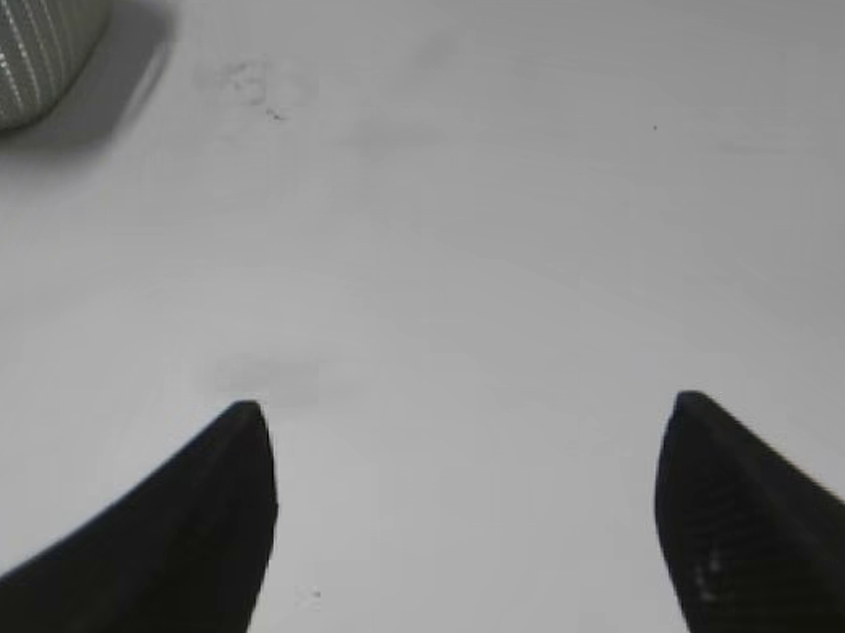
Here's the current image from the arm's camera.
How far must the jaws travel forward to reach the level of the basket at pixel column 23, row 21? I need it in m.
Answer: 0.281
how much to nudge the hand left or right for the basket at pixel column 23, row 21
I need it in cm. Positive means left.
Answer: 19.4
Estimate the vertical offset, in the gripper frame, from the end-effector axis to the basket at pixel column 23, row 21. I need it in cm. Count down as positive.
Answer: -3.8
